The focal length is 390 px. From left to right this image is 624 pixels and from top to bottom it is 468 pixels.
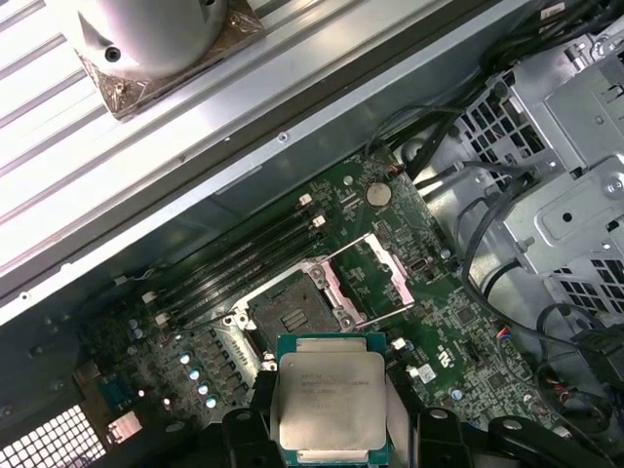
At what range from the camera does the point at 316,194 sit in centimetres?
32.4

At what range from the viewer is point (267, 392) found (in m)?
0.136

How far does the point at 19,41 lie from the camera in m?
0.363

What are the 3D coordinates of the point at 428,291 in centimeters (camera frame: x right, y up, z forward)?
(9.8, -4.3, 31.9)

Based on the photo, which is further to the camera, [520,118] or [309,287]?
[309,287]

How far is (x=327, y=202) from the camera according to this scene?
32.4cm

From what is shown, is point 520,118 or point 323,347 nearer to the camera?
point 323,347

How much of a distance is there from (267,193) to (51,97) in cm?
24.2

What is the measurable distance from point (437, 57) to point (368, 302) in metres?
0.197

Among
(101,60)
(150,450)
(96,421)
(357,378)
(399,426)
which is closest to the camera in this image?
(150,450)

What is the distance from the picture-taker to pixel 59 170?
1.162 feet

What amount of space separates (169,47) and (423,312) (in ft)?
0.991

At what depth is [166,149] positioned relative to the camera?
13.90 inches

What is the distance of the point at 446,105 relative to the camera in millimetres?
326

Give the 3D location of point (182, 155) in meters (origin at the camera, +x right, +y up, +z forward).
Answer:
(-0.116, 0.076, 0.353)

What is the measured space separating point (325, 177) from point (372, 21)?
0.156 meters

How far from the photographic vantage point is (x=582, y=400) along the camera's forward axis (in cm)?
29.9

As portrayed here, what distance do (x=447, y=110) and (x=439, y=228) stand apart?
0.312 ft

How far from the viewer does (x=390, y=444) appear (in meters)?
0.156

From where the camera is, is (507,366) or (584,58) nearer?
(584,58)

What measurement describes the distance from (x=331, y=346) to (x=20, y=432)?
0.207 m

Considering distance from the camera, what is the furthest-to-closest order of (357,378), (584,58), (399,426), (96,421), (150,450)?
(96,421), (584,58), (357,378), (399,426), (150,450)

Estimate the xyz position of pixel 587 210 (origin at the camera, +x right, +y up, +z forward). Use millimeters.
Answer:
(173, 18, 238)
